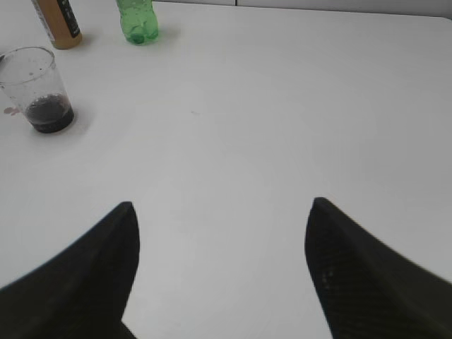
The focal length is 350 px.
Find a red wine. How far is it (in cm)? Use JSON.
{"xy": [49, 113], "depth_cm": 42.3}
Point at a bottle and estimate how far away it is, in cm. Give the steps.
Location: (55, 14)
Opposite edges: (44, 27), (72, 14)
Apparent span = √((72 − 44)² + (27 − 14)²) = 31 px
Actual span ≈ 4.8 cm
Distance = focal length × actual span / apparent span = 350 × 4.8 / 31 = 54.2 cm
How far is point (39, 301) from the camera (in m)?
0.064
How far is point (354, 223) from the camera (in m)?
0.103
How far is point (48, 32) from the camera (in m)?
0.559
